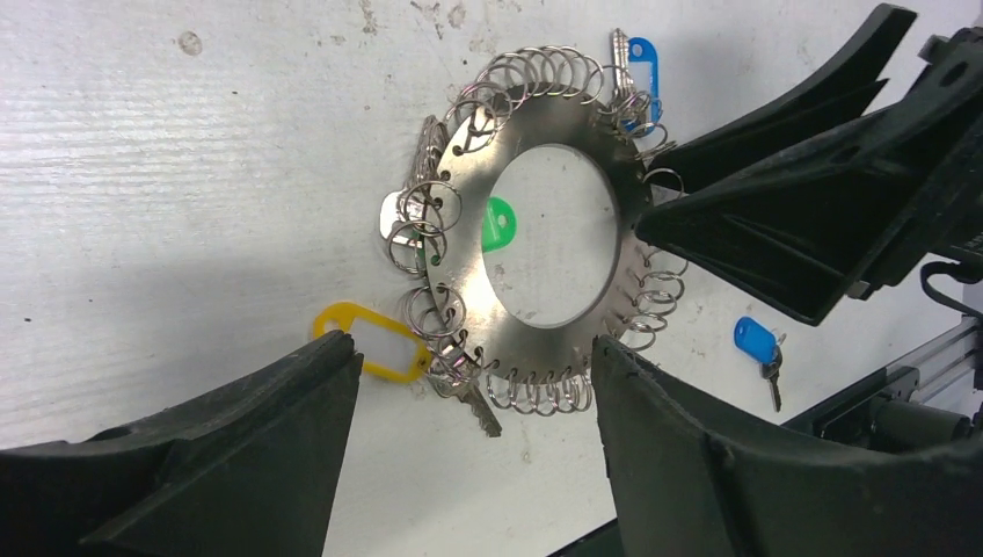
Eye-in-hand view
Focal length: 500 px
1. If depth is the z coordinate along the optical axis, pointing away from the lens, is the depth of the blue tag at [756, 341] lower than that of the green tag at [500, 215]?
no
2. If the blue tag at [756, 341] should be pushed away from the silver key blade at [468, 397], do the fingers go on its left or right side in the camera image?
left
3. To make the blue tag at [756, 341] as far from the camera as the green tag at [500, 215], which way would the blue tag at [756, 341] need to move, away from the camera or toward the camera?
toward the camera
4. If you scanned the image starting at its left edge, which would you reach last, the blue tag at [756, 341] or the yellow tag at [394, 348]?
the blue tag
